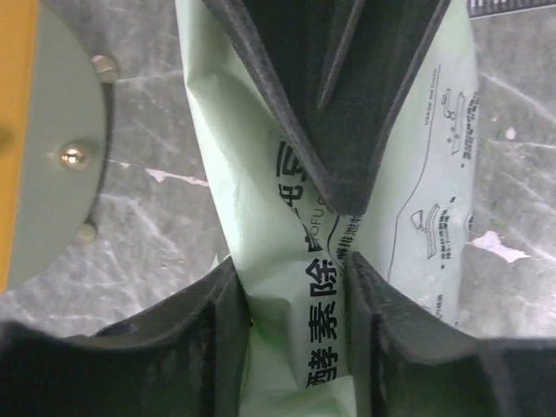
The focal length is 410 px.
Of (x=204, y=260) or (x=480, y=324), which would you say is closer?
(x=480, y=324)

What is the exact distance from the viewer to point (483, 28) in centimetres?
27.7

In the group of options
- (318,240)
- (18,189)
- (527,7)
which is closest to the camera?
(318,240)

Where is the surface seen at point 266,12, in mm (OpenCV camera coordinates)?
(-2, -45, 94)

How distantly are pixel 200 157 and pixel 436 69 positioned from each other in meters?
0.26

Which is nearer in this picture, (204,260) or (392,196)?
(392,196)

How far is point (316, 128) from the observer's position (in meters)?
0.11

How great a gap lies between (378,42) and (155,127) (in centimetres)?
30.7

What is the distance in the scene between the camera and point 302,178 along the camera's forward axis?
127mm

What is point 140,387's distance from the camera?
2.57 inches

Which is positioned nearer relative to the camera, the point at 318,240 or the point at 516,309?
the point at 318,240

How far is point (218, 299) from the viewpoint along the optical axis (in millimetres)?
107

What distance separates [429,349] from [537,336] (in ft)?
0.91

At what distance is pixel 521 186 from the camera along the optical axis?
10.78 inches

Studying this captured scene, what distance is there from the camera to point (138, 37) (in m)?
0.38

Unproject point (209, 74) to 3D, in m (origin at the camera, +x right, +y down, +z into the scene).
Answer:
(-0.019, -0.037, 0.115)

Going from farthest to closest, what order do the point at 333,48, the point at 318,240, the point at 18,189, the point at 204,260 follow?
1. the point at 204,260
2. the point at 18,189
3. the point at 318,240
4. the point at 333,48

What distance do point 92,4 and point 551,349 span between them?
0.46 meters

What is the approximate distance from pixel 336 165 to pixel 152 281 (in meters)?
0.32

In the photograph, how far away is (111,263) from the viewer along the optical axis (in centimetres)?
40.9

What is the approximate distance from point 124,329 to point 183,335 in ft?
0.04

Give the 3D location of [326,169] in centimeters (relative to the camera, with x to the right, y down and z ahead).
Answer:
(1.4, -1.1, 11.7)

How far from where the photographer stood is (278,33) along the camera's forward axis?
3.85 inches
